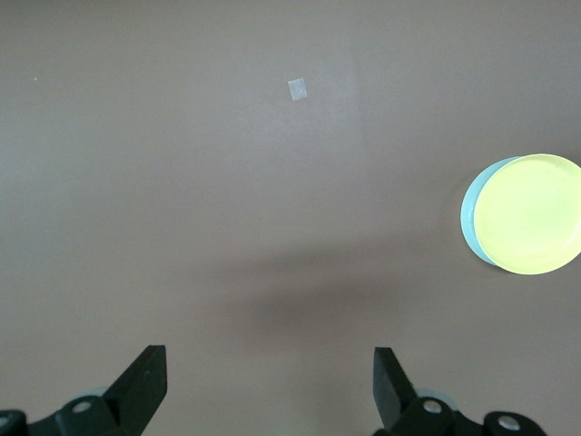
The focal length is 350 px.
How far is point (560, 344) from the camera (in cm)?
58.6
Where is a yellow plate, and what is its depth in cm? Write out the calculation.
Position in the image: (527, 211)
Endpoints: (527, 156), (527, 273)
Span in the image = 273 − 156 = 117 px
Physical span ≈ 18.1 cm
Depth = focal length × physical span ÷ span in the image = 350 × 18.1 ÷ 117 = 54.1 cm
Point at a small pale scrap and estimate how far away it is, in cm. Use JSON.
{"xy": [297, 85], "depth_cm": 54.2}
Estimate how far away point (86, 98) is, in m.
0.557
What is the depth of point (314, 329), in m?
0.597
